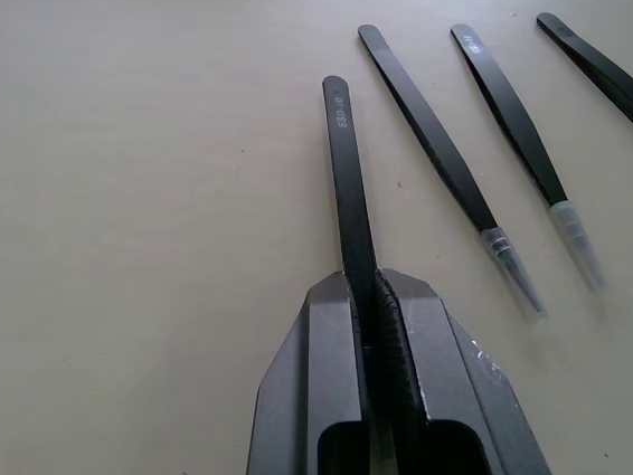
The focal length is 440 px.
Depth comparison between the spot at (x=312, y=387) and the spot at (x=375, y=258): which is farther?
spot at (x=375, y=258)

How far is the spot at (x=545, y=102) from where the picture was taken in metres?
0.147

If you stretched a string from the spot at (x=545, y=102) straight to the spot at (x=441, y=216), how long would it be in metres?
0.066

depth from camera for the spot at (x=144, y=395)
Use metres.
0.090

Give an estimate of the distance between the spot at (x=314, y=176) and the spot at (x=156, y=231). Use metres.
0.045

